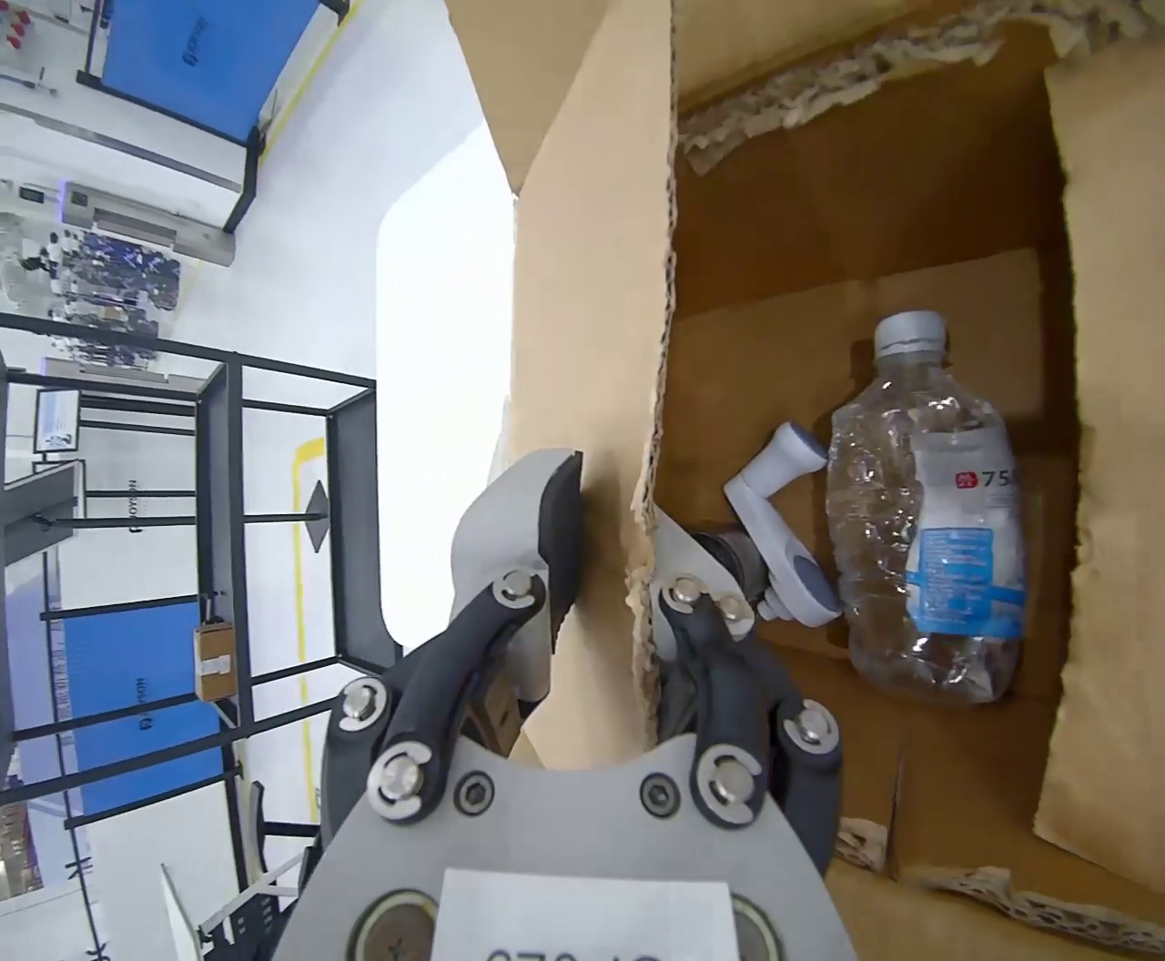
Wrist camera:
> length the bottle please
Report lengths in cm. Roughly is fine. Leave out the unit.
18
